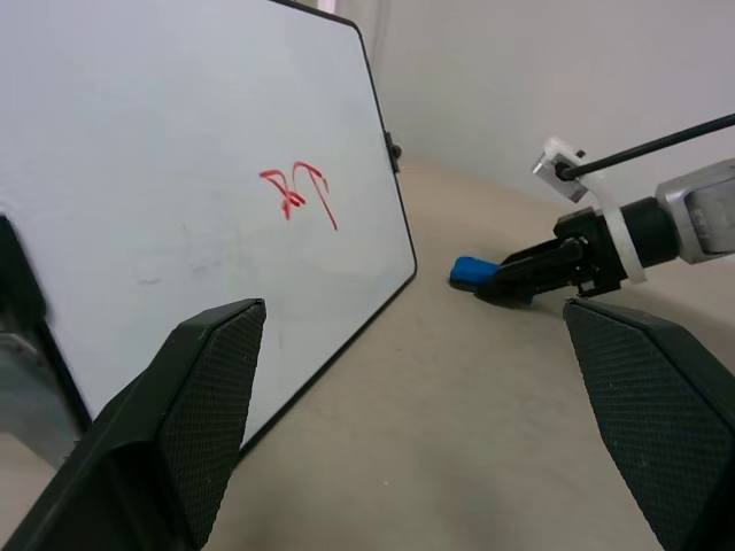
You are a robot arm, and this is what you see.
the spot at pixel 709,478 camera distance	6.1 cm
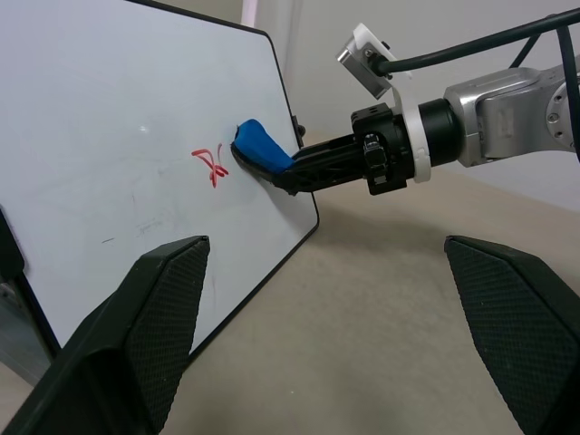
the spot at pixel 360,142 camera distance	25.3 cm
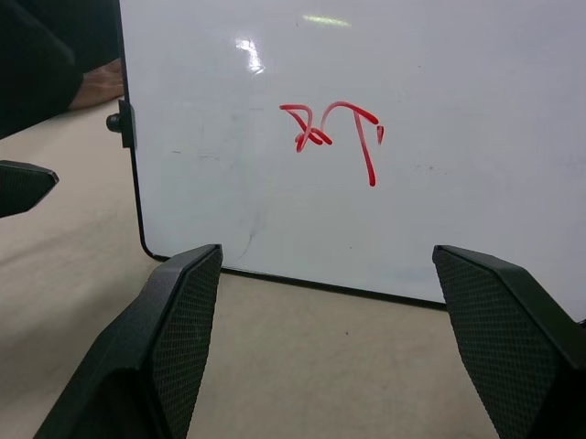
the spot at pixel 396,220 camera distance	19.9 cm
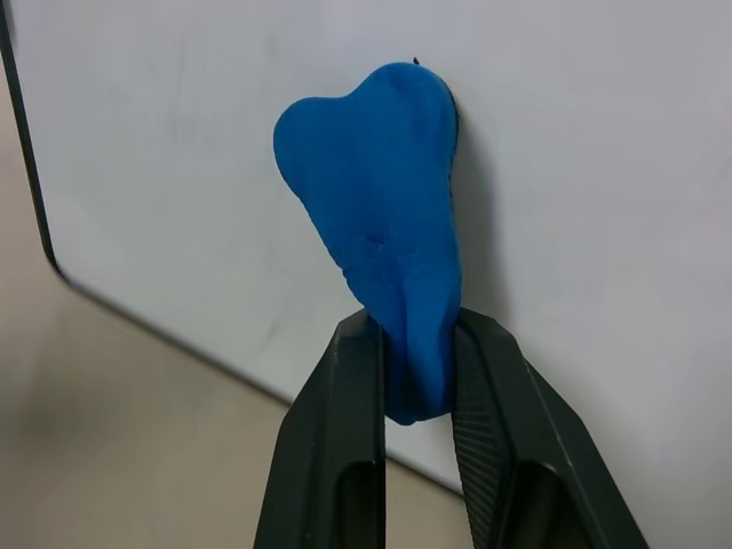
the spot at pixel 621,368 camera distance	9.1 cm
